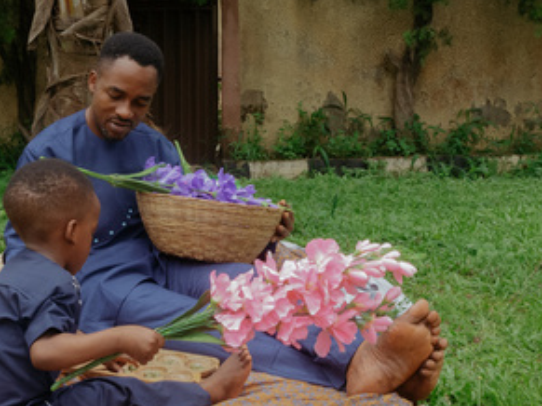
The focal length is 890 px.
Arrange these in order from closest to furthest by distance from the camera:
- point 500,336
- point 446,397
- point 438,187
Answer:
point 446,397, point 500,336, point 438,187

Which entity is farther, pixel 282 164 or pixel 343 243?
pixel 282 164

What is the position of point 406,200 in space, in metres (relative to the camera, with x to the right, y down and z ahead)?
(0.98, -0.02, 6.81)

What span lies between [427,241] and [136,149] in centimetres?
240

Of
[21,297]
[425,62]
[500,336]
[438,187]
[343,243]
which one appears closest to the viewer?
[21,297]

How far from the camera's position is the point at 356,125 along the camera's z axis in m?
8.94

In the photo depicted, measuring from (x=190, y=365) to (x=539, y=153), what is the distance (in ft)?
21.0

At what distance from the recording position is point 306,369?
9.62 feet

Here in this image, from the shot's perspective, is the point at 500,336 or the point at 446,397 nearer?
the point at 446,397

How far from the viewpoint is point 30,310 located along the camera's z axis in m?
2.24

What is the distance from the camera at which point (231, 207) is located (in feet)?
9.45

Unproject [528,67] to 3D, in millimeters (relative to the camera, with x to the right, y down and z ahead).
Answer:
(2462, -1320, 9173)

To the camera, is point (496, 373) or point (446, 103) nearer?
point (496, 373)

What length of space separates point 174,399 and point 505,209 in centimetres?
420

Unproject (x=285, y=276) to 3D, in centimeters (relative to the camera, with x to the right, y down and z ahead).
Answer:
(3, 18, 222)

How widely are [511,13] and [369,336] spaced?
7254mm

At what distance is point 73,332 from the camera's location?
7.64 feet

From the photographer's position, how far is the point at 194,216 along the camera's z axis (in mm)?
2926

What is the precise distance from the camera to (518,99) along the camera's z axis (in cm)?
919

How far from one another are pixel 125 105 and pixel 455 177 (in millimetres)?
5625

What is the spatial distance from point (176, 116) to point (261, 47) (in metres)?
1.07

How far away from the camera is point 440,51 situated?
906 cm

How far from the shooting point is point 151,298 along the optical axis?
302 cm
